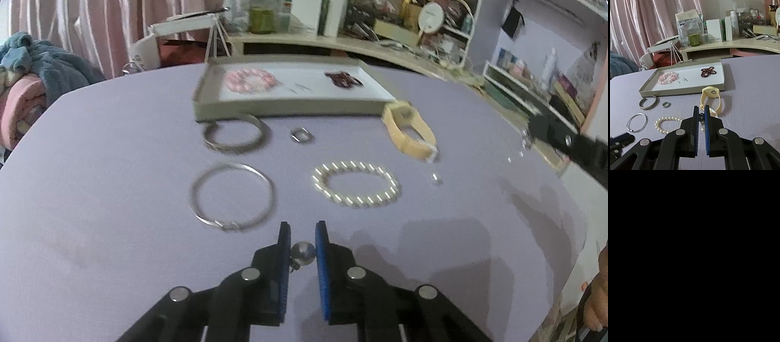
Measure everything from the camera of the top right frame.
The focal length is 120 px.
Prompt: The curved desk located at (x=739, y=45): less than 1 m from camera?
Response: yes

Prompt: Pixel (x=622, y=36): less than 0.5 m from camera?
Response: no

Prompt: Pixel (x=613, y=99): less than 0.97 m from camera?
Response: yes

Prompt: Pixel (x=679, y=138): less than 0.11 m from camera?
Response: yes

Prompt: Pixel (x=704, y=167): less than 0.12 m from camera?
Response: no

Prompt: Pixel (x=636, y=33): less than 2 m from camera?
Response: yes

